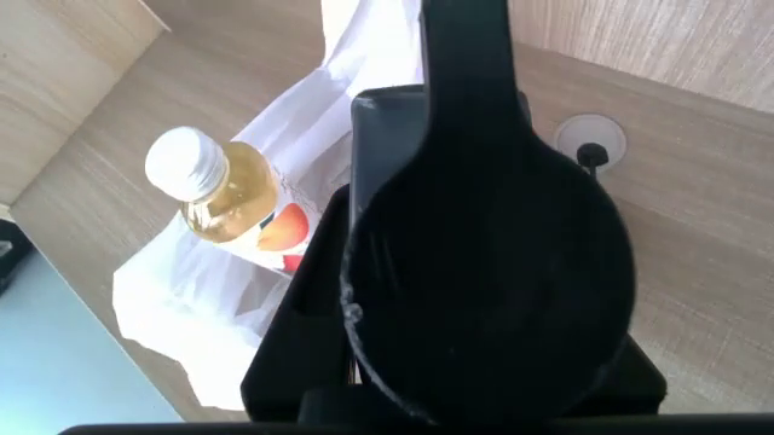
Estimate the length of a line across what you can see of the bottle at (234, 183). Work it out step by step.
True size ≈ 6.7 cm
Edges: (207, 239), (253, 147)
Apparent size = √((253 - 207)² + (239 - 147)²) = 103 px
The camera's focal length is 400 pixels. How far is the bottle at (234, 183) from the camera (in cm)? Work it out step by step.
Depth = focal length × true size / apparent size = 400 × 6.7 / 103 = 26.0 cm
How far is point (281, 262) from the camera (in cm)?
30.7
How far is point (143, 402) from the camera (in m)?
1.146
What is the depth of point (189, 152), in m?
0.222
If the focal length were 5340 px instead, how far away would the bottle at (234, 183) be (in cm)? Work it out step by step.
Depth = focal length × true size / apparent size = 5340 × 6.7 / 103 = 347.4 cm
